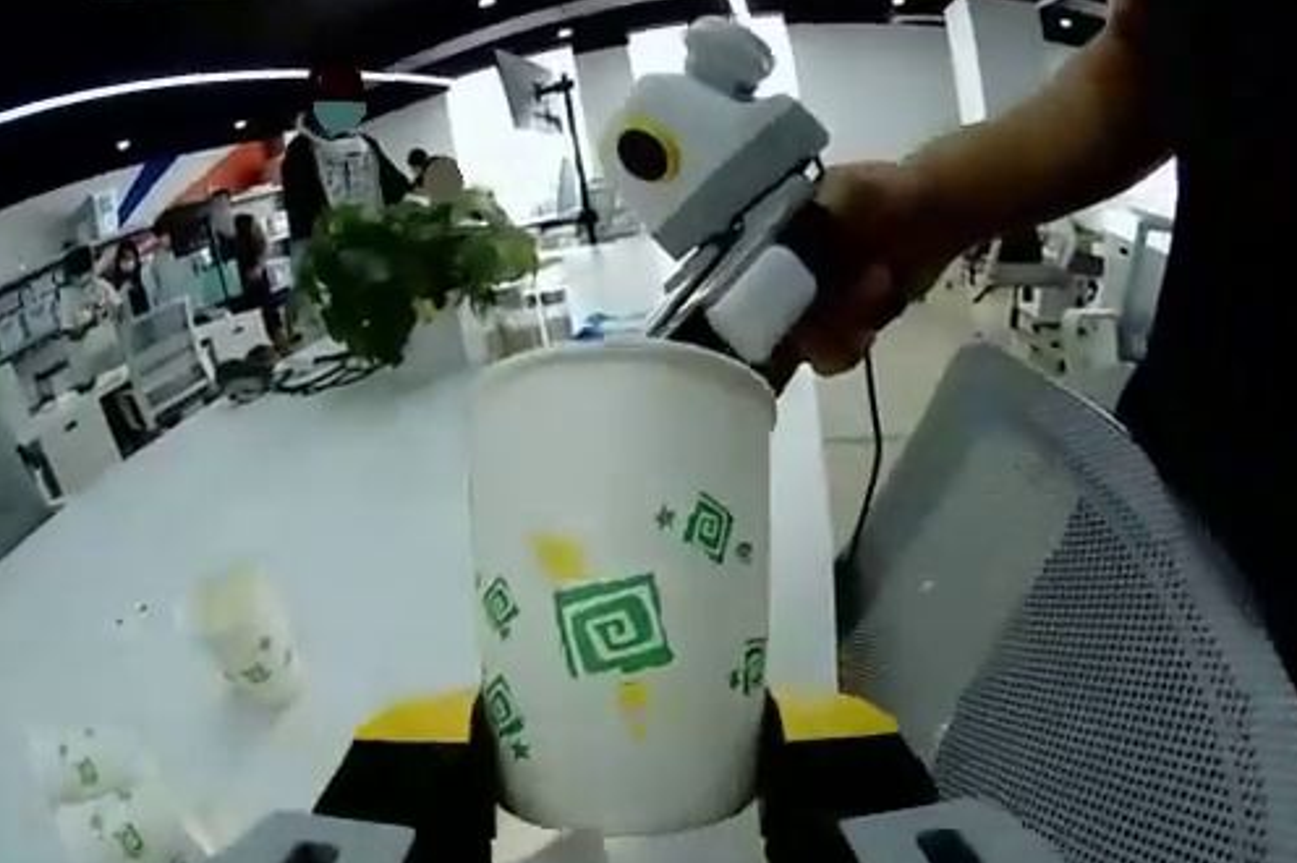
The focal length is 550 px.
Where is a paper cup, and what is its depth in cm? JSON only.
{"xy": [618, 451], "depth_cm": 9.1}
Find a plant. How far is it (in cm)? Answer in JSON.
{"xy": [380, 273], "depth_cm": 67.2}
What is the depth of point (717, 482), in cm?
9.4
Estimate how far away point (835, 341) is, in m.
0.208
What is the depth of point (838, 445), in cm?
202.9
